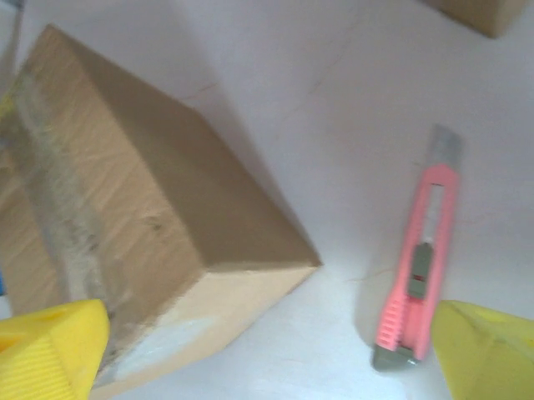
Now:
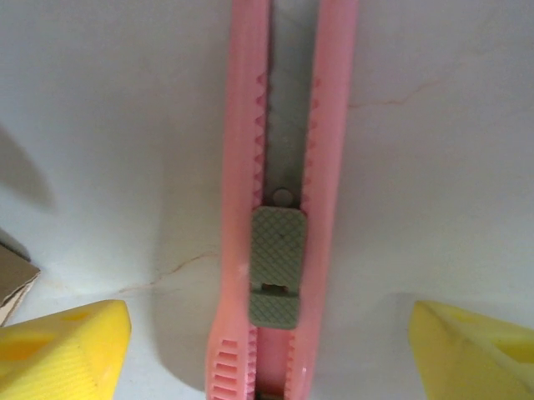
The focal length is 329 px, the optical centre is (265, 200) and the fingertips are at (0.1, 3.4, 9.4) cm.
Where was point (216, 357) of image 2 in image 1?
[386, 311]
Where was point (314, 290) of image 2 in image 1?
[432, 285]
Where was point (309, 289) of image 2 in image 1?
[430, 284]
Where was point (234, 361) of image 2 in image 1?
[394, 314]
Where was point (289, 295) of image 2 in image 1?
[423, 281]
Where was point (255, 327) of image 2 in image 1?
[407, 296]
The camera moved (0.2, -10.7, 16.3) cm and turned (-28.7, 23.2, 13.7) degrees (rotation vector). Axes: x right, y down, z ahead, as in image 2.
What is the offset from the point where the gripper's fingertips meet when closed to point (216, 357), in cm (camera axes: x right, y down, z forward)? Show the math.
Same point in image 1: (386, 311)
Lens distortion: small
Corrected for the turn = (386, 311) rotated by (28.7, -23.2, -13.7) degrees = (247, 126)
Parallax in y = 126 - 357 = -231 px
Pixels from centre = 126 - 200 = -74 px
Depth = (focal length × move down - pixels from centre × move ahead) / parallax = (329 × (-10.7) - (-74) × 16.3) / (-231) = (-3520.3 - (-1206.2)) / (-231) = -2314.1 / (-231) = 10.0 cm
Right of the camera = (x - centre x) × depth / focal length = (216 - 265) × 10.0 / 329 = -1.5 cm
Down from the camera = (y - centre y) × depth / focal length = (357 - 200) × 10.0 / 329 = 4.8 cm
From the fingertips = (right, down, depth) - fingertips = (-1.5, 4.8, 10.0) - (0.1, 3.4, 9.4) = (-1.6, 1.4, 0.6) cm
Would the fingertips close on that exact spot? maybe
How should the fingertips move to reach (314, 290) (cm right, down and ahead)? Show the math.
Same point in image 1: (432, 285)
Lens distortion: small
Corrected for the turn = (432, 285) rotated by (28.7, -23.2, -13.7) degrees = (281, 92)
Parallax in y = 92 - 290 = -198 px
Pixels from centre = 92 - 200 = -108 px
Depth = (focal length × move down - pixels from centre × move ahead) / parallax = (329 × (-10.7) - (-108) × 16.3) / (-198) = (-3520.3 - (-1760.4)) / (-198) = -1759.9 / (-198) = 8.9 cm
Right of the camera = (x - centre x) × depth / focal length = (314 - 265) × 8.9 / 329 = 1.3 cm
Down from the camera = (y - centre y) × depth / focal length = (290 - 200) × 8.9 / 329 = 2.4 cm
From the fingertips = (right, down, depth) - fingertips = (1.3, 2.4, 8.9) - (0.1, 3.4, 9.4) = (1.2, -1.0, -0.5) cm
Would the fingertips close on that exact spot? maybe
